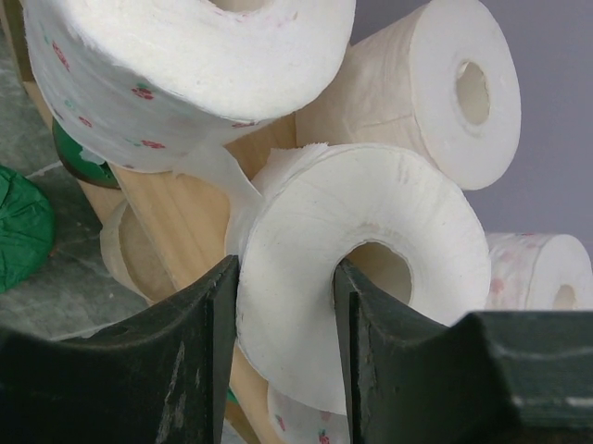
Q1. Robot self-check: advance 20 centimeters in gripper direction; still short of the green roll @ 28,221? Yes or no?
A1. no

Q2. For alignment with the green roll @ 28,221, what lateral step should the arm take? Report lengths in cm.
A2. left by 23.0

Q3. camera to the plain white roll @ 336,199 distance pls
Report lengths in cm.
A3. 12.6

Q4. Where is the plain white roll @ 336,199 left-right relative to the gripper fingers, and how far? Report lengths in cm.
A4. right by 1.5

